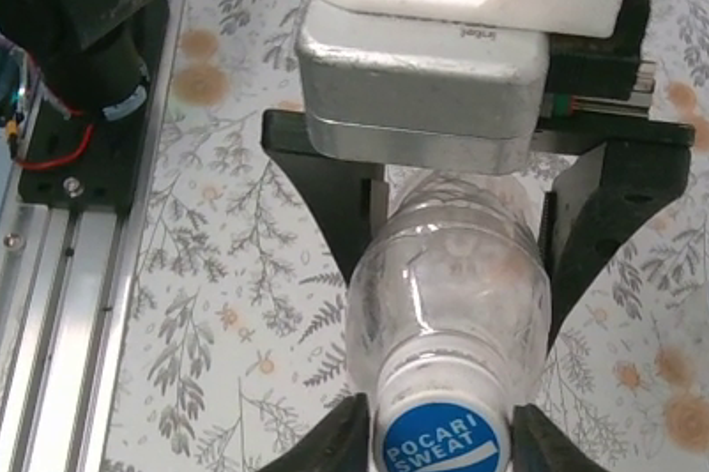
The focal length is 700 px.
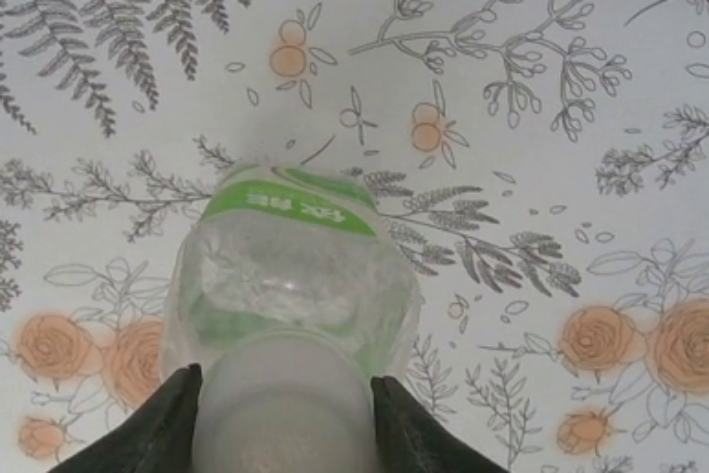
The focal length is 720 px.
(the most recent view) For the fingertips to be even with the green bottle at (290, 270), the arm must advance 3.5 cm.
